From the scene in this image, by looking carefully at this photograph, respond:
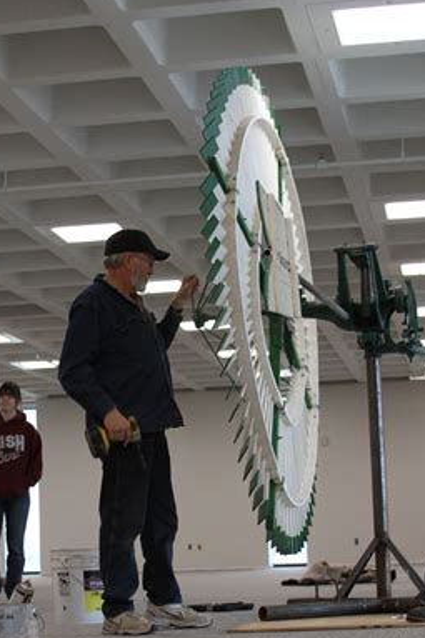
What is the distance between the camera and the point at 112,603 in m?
5.05

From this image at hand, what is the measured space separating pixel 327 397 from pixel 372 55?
51.9 ft

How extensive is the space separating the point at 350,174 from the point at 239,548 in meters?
13.3

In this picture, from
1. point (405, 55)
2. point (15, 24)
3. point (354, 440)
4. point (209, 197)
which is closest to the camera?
point (209, 197)

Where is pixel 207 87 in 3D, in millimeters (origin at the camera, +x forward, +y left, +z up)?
(9349, 35, 1528)

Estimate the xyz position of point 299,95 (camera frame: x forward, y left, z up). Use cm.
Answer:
(933, -57, 147)

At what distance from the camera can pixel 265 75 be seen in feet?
30.3

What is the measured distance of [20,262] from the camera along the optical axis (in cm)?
1413

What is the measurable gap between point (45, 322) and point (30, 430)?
8.15 m

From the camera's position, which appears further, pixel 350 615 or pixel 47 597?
pixel 47 597

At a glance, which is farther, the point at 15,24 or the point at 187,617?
the point at 15,24

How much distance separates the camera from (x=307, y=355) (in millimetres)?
4835

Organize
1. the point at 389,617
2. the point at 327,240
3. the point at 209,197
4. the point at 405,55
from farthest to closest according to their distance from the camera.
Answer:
1. the point at 327,240
2. the point at 405,55
3. the point at 389,617
4. the point at 209,197

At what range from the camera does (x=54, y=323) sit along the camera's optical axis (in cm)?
1769

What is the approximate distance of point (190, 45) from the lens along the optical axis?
27.7 ft

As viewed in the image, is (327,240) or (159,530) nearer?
(159,530)

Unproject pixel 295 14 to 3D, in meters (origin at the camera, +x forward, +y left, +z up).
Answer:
(7.86, -0.46, 1.68)

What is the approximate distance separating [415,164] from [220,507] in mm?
13717

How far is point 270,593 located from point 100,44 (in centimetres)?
420

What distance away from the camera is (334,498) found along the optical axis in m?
23.6

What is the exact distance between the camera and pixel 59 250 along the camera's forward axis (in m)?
13.5

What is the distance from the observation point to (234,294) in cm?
372

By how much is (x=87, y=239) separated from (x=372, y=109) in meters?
3.85
